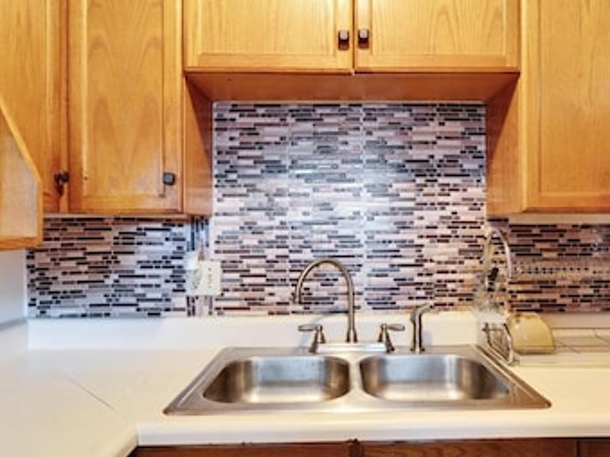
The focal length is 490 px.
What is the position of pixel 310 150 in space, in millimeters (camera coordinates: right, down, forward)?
(26, -272, 1680)

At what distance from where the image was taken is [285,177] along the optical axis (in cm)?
169

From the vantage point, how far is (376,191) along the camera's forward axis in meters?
1.67

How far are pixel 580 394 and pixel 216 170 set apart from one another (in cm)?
128

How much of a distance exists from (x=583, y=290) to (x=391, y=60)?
1042 mm

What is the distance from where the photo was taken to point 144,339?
1670mm

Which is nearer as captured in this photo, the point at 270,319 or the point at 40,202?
the point at 40,202

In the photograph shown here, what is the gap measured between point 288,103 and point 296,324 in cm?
75

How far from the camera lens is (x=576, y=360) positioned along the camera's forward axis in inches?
52.0

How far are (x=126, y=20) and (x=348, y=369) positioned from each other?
1185 millimetres

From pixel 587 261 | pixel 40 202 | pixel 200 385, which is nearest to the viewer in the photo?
pixel 40 202

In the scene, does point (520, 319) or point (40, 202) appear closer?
point (40, 202)

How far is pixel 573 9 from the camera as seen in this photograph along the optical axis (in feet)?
4.29

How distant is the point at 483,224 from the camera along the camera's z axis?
5.37 ft

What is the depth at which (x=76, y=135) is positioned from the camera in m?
1.41

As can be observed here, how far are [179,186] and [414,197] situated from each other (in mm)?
777

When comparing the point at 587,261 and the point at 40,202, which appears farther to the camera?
the point at 587,261

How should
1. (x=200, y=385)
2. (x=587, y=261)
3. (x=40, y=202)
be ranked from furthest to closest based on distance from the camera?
(x=587, y=261), (x=200, y=385), (x=40, y=202)

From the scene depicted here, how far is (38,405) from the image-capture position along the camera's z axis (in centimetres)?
117

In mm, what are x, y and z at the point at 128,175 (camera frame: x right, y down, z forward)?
(-483, -150, 1410)

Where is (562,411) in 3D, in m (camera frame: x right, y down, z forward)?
(0.56, 0.40, 1.02)

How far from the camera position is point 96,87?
141cm

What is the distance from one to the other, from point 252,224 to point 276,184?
158 millimetres
